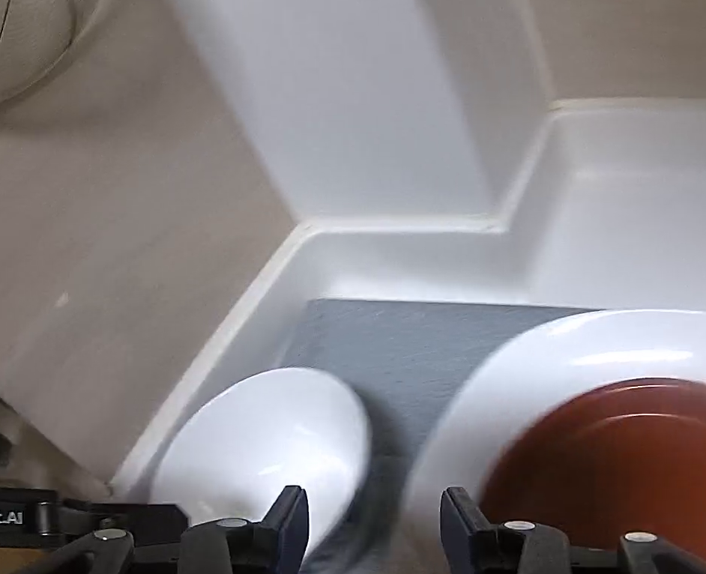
* **the spot at pixel 320,115 depth:** 12.7 inches.
* **the spot at pixel 692,160 depth from viewpoint:** 13.6 inches.
* **the spot at pixel 349,37 distance from lens:** 10.8 inches.
* **sensor-to-spot at pixel 108,449 distance:** 11.3 inches.
* **point-to-point distance the spot at pixel 30,300–the spot at pixel 69,177:** 2.6 inches.
